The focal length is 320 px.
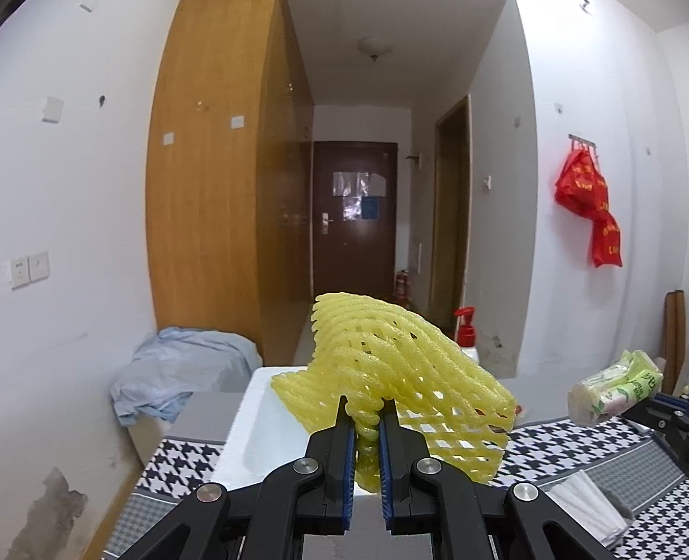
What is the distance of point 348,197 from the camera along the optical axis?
3.811 m

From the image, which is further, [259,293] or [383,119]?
[383,119]

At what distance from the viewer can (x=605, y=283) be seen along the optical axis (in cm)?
130.3

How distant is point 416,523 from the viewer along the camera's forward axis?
2.16 inches

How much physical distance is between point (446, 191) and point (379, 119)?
1637 millimetres

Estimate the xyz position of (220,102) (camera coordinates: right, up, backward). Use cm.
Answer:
(-58.4, 84.8, -123.3)

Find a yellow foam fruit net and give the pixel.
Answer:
[394, 376]

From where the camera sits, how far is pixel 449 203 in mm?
2700

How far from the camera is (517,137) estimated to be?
1354 millimetres

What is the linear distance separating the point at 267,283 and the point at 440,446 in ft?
5.101

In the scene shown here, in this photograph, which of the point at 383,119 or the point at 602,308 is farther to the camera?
the point at 383,119

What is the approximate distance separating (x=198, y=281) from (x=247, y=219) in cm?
37.9

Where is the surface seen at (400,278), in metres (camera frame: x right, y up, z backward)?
(0.685, 0.027, -3.852)

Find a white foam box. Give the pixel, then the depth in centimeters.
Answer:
[256, 427], 22.2 centimeters

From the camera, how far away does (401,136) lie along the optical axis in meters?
3.672

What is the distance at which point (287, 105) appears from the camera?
1901mm

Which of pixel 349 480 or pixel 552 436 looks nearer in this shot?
pixel 349 480

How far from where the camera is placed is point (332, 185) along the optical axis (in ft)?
12.397

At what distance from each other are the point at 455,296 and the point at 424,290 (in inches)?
19.93
